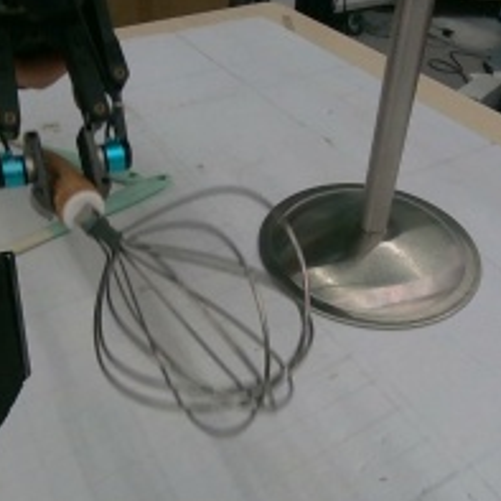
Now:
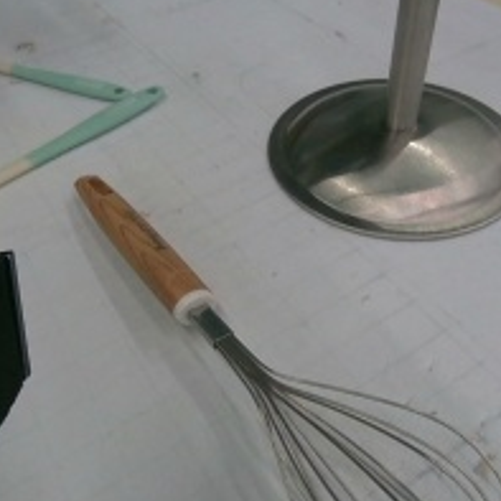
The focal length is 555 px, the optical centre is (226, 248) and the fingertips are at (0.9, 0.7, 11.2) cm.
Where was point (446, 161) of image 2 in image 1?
[410, 261]
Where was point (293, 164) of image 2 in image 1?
[279, 253]
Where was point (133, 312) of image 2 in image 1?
[135, 373]
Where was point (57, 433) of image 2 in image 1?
[59, 475]
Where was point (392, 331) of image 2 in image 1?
[354, 406]
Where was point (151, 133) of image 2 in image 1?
[158, 215]
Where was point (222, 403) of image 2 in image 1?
[207, 456]
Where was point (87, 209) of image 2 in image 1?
[97, 278]
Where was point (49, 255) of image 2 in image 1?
[62, 316]
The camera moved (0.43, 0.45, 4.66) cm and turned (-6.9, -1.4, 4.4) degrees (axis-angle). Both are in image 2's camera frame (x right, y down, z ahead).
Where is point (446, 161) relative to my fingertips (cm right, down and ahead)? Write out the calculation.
Match in image 1: (410, 261)
Lens distortion: small
Without the rotation = (410, 261) rotated by (6.9, 1.4, -4.4) degrees = (424, 179)
Disparity in x = 424 - 446 = -22 px
Pixels from centre = 424 - 226 = 198 px
Depth = (focal length * move right - pixels from centre * move ahead) / disparity = (555 * 0.43 - 198 * 4.66) / (-22) = (238.65 - 922.68) / (-22) = -684.03 / (-22) = 31.1 cm
Right of the camera = (x - centre x) * depth / focal length = (446 - 226) * 31.1 / 555 = 12.3 cm
Down from the camera = (y - centre y) * depth / focal length = (161 - 248) * 31.1 / 555 = -4.9 cm
Offset = (right, down, depth) - fingertips = (12.3, -4.9, 31.1) - (0.9, 0.7, 11.2) = (11.4, -5.6, 19.9) cm
Would the fingertips close on that exact spot? no
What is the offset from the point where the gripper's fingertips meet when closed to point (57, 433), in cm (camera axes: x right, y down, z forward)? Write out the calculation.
Match in image 1: (59, 475)
Lens distortion: small
Without the rotation = (59, 475) rotated by (6.9, 1.4, -4.4) degrees = (95, 410)
Disparity in x = 95 - 57 = 38 px
Pixels from centre = 95 - 226 = -131 px
Depth = (focal length * move right - pixels from centre * move ahead) / disparity = (555 * 0.43 - (-131) * 4.66) / 38 = (238.65 - (-610.46)) / 38 = 849.11 / 38 = 22.3 cm
Right of the camera = (x - centre x) * depth / focal length = (57 - 226) * 22.3 / 555 = -6.8 cm
Down from the camera = (y - centre y) * depth / focal length = (433 - 248) * 22.3 / 555 = 7.4 cm
Offset = (right, down, depth) - fingertips = (-6.8, 7.4, 22.3) - (0.9, 0.7, 11.2) = (-7.7, 6.7, 11.1) cm
Would the fingertips close on that exact spot? no
